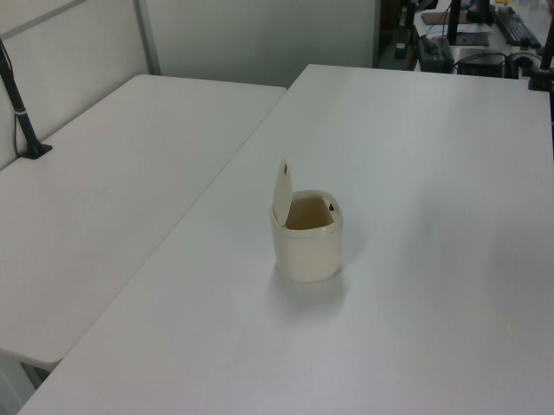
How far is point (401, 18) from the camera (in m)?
0.983
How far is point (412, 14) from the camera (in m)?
1.002
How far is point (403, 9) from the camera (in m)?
0.983
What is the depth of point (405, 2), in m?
0.974
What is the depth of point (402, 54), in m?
1.060
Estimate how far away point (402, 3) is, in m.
0.977
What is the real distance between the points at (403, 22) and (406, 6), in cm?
2.9
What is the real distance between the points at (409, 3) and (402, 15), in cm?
2.5
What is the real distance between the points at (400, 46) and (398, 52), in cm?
1.2
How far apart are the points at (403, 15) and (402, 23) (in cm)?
1.7
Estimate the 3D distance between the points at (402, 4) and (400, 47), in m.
0.096
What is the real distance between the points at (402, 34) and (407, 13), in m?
0.038
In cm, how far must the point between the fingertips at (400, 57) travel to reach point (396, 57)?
1.0
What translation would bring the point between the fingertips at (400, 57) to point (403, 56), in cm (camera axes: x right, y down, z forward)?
0.5, 0.1, -1.0
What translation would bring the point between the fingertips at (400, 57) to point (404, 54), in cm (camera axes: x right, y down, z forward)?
0.5, -0.3, -1.4
